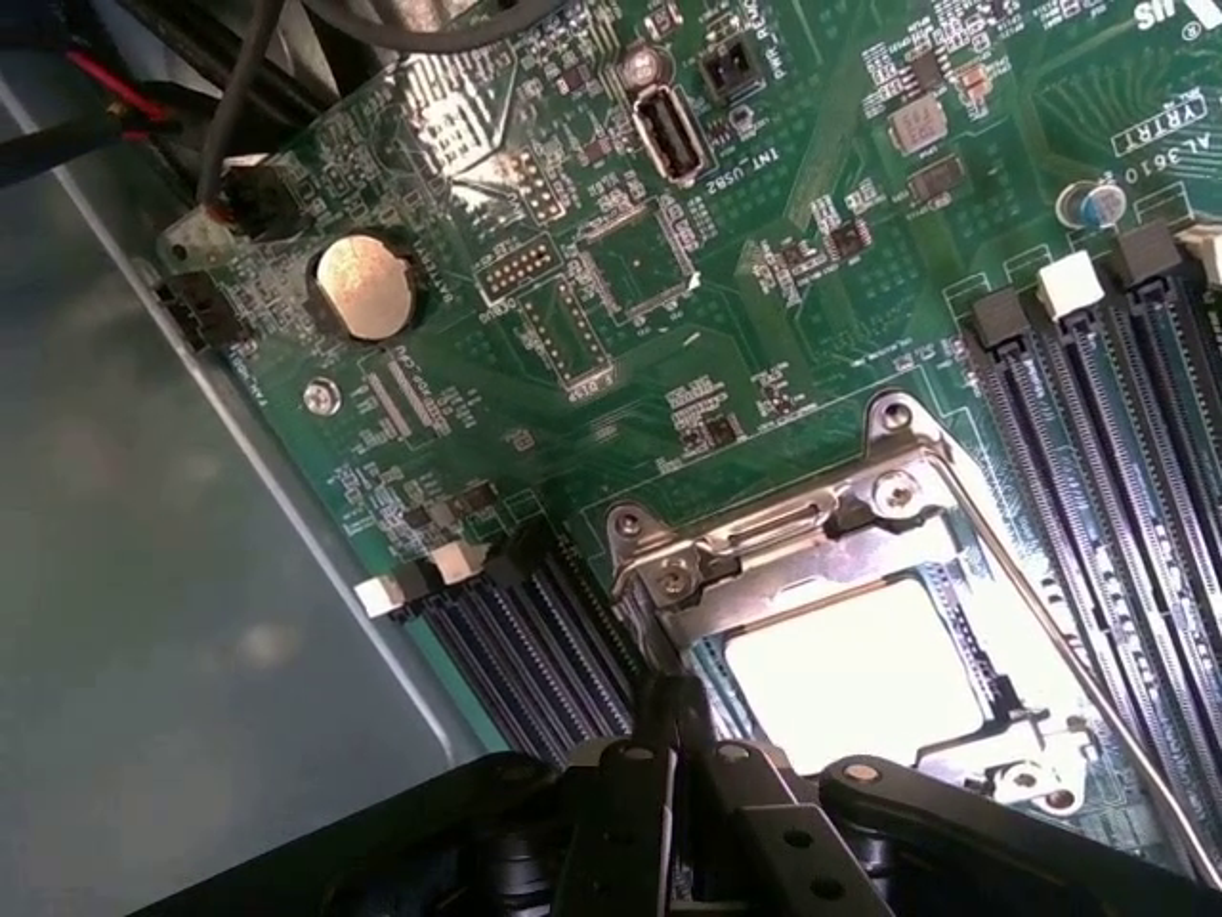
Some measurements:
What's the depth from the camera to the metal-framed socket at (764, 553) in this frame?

around 5.8 inches

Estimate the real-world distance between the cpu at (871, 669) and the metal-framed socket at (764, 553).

around 1.3 inches

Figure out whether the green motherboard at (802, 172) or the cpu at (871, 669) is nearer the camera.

the green motherboard

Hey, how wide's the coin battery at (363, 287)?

around 0.8 inches

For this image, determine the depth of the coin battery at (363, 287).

around 5.7 inches

